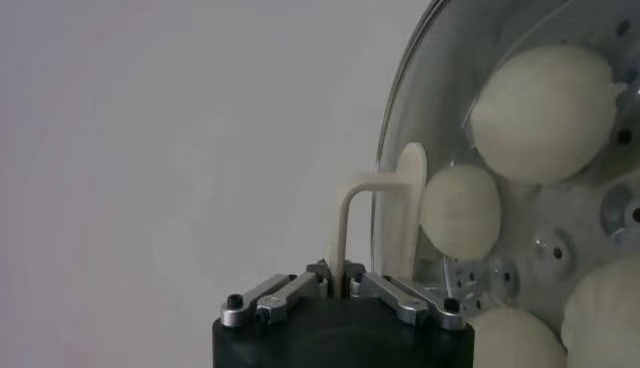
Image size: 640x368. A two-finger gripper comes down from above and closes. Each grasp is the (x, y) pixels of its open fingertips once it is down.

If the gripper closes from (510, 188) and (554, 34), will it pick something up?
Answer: Yes

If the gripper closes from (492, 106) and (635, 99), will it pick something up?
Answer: Yes

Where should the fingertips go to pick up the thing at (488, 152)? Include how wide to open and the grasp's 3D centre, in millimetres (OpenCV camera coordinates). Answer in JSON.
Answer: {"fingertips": [[513, 191], [557, 32]], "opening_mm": 88, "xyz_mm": [120, -38, 184]}

